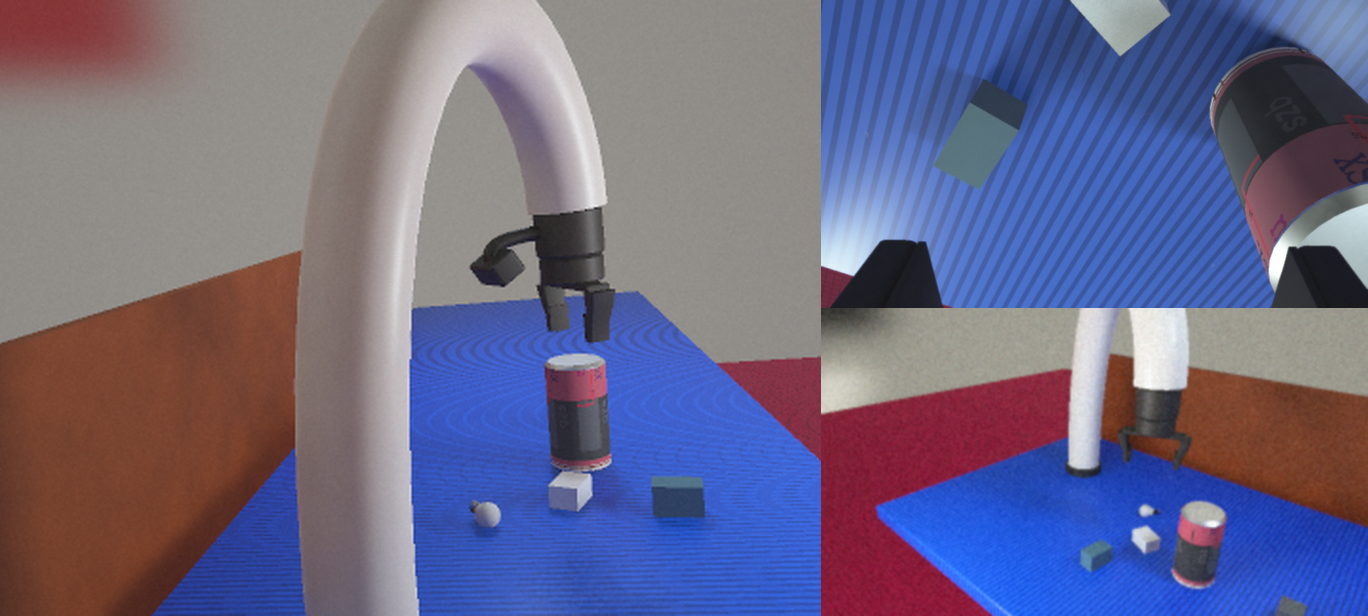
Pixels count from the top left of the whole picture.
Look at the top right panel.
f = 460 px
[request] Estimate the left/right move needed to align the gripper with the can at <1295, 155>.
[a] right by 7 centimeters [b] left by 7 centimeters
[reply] a
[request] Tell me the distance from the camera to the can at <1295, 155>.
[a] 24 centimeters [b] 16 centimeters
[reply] b
